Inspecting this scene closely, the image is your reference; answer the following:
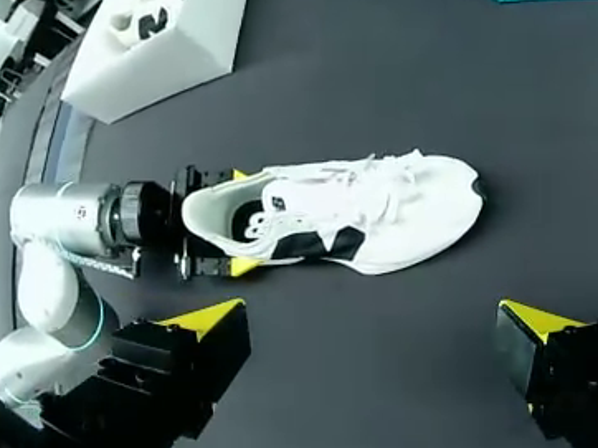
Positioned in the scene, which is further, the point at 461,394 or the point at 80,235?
the point at 80,235

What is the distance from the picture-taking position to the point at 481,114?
32.5cm

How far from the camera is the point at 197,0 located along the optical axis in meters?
0.418

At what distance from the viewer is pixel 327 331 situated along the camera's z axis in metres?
0.375

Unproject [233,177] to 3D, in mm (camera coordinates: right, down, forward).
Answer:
(-78, -53, 405)

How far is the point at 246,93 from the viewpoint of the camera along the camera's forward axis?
19.25 inches

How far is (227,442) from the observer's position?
1.383 ft

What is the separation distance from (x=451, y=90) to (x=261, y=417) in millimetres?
466

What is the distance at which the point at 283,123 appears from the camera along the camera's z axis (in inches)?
17.58

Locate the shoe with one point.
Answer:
(341, 217)

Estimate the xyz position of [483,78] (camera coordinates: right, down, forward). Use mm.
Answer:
(205, -164, 328)

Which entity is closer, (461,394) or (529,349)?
(529,349)

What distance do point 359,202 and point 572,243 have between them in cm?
22.0

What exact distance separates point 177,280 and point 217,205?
0.611ft

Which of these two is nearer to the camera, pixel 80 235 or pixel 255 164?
pixel 80 235

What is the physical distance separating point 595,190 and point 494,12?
0.260m

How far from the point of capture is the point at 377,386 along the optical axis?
0.340 m

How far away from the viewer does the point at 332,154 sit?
0.404m
